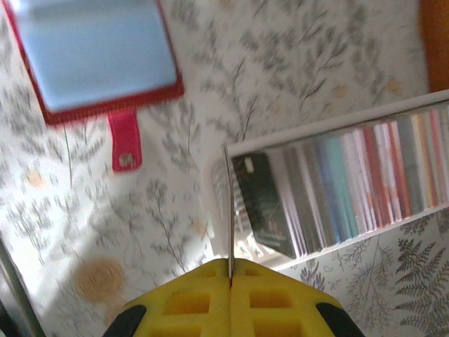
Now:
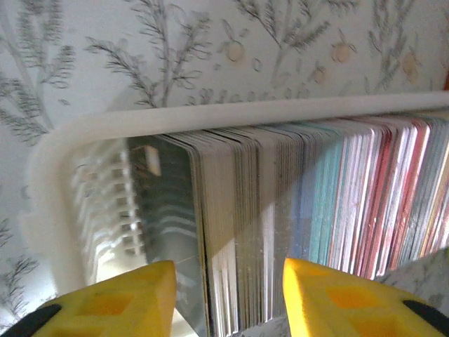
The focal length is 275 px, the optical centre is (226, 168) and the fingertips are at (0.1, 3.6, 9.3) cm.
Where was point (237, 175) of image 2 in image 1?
[287, 163]
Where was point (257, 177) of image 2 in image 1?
[297, 163]
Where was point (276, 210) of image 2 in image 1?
[311, 178]
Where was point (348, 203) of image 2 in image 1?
[354, 171]
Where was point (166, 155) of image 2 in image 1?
[255, 158]
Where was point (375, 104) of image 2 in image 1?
[354, 118]
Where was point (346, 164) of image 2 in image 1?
[345, 150]
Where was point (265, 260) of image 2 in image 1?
[312, 207]
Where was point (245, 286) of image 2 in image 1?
[305, 223]
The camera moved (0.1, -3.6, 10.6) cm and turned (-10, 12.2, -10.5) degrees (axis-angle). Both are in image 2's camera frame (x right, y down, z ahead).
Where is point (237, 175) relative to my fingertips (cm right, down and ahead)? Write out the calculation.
Same point in image 1: (287, 163)
Lens distortion: small
Corrected for the turn = (287, 163) rotated by (10, -12.2, 10.5) degrees = (232, 121)
Parallax in y = 121 - 175 = -54 px
Pixels from centre = 121 - 168 = -47 px
Depth = (focal length · move down - pixels from centre · move ahead) / parallax = (275 · (-3.6) - (-47) · 10.6) / (-54) = (-990 - (-498.2)) / (-54) = -491.8 / (-54) = 9.1 cm
Right of the camera = (x - centre x) · depth / focal length = (237 - 226) · 9.1 / 275 = 0.4 cm
Down from the camera = (y - centre y) · depth / focal length = (175 - 168) · 9.1 / 275 = 0.2 cm
From the fingertips = (right, down, depth) - fingertips = (0.4, 0.2, 9.1) - (0.1, 3.6, 9.3) = (0.3, -3.4, -0.2) cm
Between the fingers? no
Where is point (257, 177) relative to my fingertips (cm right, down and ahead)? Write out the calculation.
Same point in image 1: (297, 163)
Lens distortion: small
Corrected for the turn = (297, 163) rotated by (10, -12.2, 10.5) degrees = (242, 123)
Parallax in y = 123 - 177 = -54 px
Pixels from centre = 123 - 168 = -45 px
Depth = (focal length · move down - pixels from centre · move ahead) / parallax = (275 · (-3.6) - (-45) · 10.6) / (-54) = (-990 - (-477)) / (-54) = -513 / (-54) = 9.5 cm
Right of the camera = (x - centre x) · depth / focal length = (257 - 226) · 9.5 / 275 = 1.1 cm
Down from the camera = (y - centre y) · depth / focal length = (177 - 168) · 9.5 / 275 = 0.3 cm
From the fingertips = (right, down, depth) - fingertips = (1.1, 0.3, 9.5) - (0.1, 3.6, 9.3) = (1.0, -3.3, 0.2) cm
Between the fingers? no
